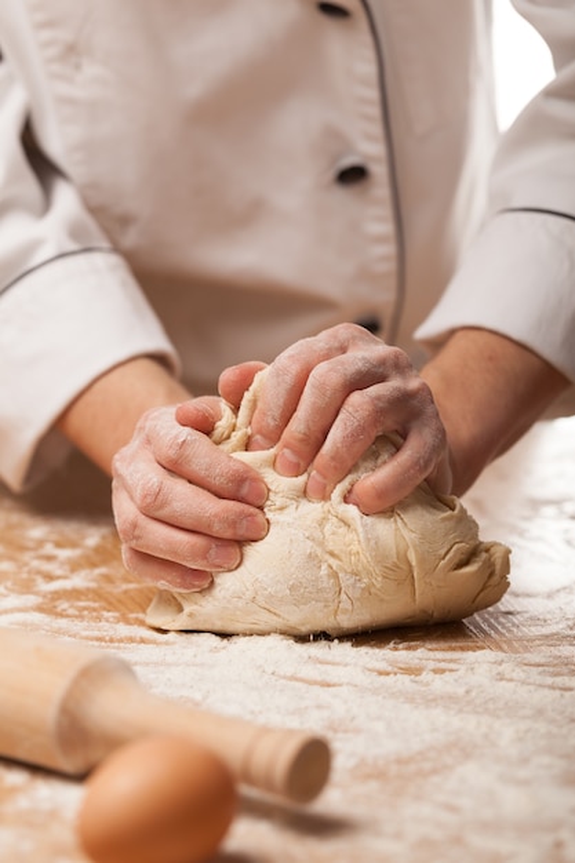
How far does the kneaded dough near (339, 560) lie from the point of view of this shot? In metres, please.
0.839

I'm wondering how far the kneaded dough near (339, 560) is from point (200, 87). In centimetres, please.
36.7

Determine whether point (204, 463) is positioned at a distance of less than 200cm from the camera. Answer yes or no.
Yes.

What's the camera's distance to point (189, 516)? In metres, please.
0.835

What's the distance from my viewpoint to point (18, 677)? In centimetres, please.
66.0

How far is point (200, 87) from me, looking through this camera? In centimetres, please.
107.2

